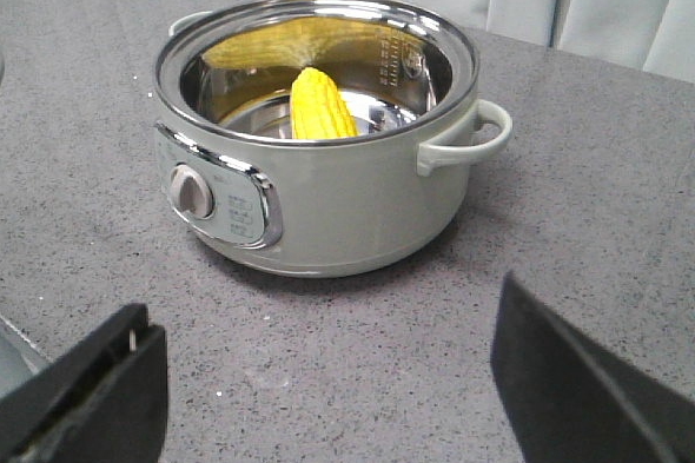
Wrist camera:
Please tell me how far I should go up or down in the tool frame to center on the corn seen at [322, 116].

3.6 centimeters down

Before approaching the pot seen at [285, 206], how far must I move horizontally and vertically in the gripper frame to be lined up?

2.3 centimeters left, 7.2 centimeters down

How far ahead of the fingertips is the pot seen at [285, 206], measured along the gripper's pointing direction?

23.9 centimeters

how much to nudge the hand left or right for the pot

2.3 centimeters left

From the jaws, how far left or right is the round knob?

8.8 centimeters left

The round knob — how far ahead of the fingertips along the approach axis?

26.4 centimeters

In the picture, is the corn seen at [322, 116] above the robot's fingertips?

yes

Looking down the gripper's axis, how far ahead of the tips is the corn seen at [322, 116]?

32.8 centimeters

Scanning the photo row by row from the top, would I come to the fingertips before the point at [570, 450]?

yes

